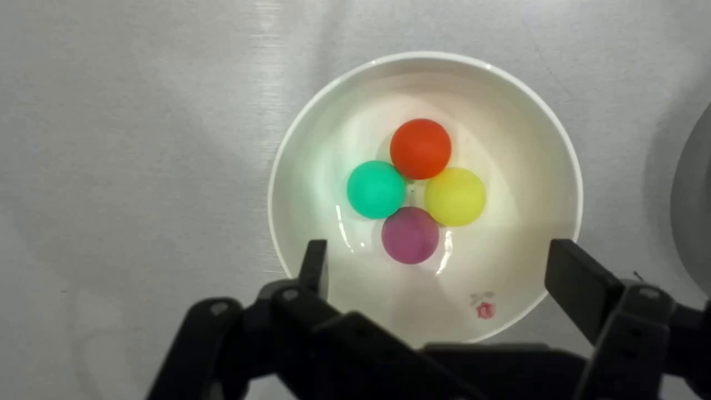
Say the depth of the white bowl seen at 516,266. Measure in cm. Roughly is fine. Return JSON.
Answer:
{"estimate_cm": 25}
Say the depth of the surface at 184,158. Measure in cm. Roughly is fine. Return JSON.
Answer:
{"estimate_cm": 31}
Say the depth of the surface at 124,87. Measure in cm. Roughly is fine. Return JSON.
Answer:
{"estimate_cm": 30}
Say the depth of the purple ball seen at 409,236. Measure in cm. Roughly is fine. Return JSON.
Answer:
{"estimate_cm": 27}
